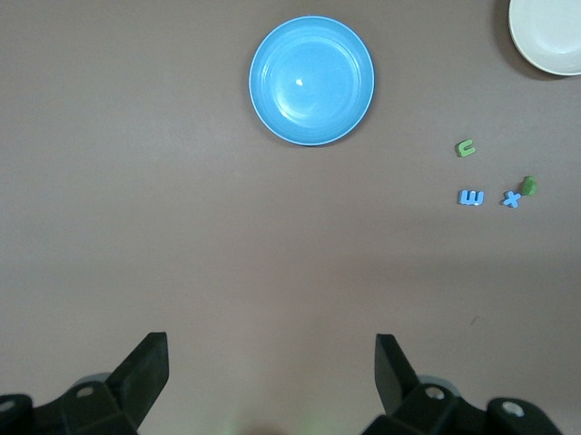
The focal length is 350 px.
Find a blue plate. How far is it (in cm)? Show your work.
Location: (311, 79)
Opposite edges: (266, 125), (356, 35)
Size in pixels = √((356 − 266)² + (125 − 35)²) = 127 px
Actual size ≈ 19.8 cm
Depth = focal length × actual size / size in pixels = 350 × 19.8 / 127 = 54.6 cm
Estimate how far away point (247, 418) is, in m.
0.68
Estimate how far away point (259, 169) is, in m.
0.61
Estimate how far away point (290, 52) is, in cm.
57.0
